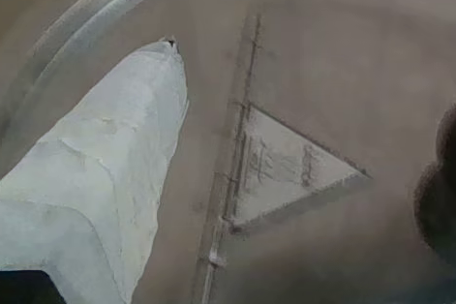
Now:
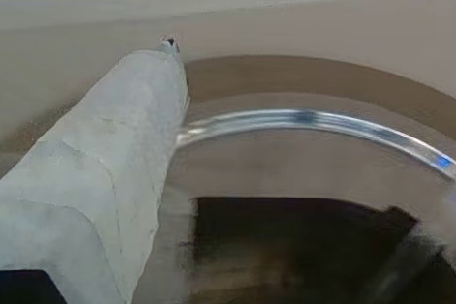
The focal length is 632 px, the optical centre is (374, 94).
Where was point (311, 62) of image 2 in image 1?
out of view
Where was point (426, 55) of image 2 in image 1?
out of view
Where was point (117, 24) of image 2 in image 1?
out of view
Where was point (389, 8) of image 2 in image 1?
out of view
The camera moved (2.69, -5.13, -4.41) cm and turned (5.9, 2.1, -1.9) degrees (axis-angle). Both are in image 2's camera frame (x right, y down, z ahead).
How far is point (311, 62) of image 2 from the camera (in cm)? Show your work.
In image 1: out of view, so can't triangulate
Depth by eye: about 33.8 cm
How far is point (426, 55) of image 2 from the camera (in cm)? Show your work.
In image 1: out of view, so can't triangulate
Depth by eye: about 36.5 cm
